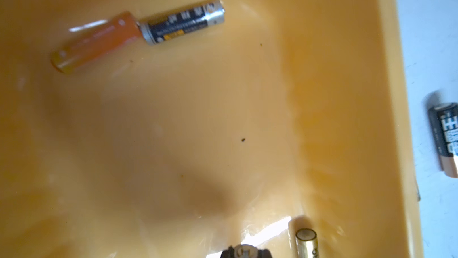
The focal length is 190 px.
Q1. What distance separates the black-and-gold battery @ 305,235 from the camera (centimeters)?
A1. approximately 12.1 centimeters

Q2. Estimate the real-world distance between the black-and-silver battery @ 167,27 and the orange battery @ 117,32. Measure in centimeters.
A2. approximately 2.3 centimeters

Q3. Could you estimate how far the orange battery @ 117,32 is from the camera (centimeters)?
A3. approximately 9.3 centimeters

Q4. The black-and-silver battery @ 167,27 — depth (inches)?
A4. approximately 3.8 inches

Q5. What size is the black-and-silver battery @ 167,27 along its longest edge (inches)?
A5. approximately 1.7 inches

